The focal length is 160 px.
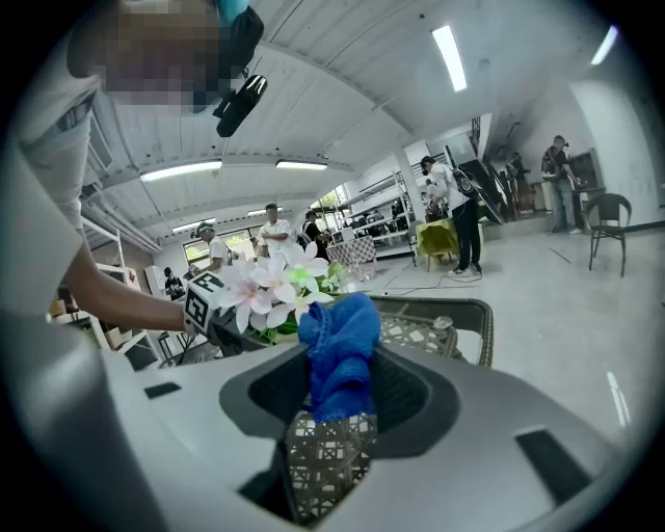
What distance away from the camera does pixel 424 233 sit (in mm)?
1966

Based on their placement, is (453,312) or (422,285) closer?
(453,312)

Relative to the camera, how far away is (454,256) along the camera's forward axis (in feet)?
7.771

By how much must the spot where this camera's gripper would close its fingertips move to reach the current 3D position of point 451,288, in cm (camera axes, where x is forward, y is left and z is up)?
(135.0, -122.8, -20.5)

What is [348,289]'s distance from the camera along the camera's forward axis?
258.7cm

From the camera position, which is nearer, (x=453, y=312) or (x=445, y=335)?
(x=445, y=335)

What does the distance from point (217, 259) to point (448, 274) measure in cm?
270.9

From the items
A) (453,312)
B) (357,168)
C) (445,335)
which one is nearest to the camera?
(445,335)

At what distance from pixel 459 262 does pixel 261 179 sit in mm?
4238

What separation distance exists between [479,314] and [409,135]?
4150 millimetres

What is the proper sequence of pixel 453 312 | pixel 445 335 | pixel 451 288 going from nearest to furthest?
1. pixel 445 335
2. pixel 453 312
3. pixel 451 288

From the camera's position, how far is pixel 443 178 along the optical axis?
1.477 meters

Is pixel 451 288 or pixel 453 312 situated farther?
pixel 451 288

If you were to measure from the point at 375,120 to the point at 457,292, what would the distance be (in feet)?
10.319

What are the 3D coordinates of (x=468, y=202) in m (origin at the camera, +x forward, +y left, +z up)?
(1.439, -1.516, 0.722)

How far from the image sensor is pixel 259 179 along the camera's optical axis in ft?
10.716

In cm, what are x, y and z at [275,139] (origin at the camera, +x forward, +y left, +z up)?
(220.5, 106.8, 216.7)

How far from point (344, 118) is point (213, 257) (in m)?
2.921

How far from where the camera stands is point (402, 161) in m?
3.163

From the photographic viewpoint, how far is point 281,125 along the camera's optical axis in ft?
6.248

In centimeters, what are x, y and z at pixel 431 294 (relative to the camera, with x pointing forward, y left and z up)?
(150.2, -99.9, -32.1)

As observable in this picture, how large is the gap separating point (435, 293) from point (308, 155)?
11.612ft

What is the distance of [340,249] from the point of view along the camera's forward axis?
2.910m

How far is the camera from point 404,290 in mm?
1836

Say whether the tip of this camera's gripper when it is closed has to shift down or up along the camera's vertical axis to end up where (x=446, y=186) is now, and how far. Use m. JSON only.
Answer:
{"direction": "up", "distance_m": 0.961}

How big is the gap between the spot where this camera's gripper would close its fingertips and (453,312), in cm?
24.6
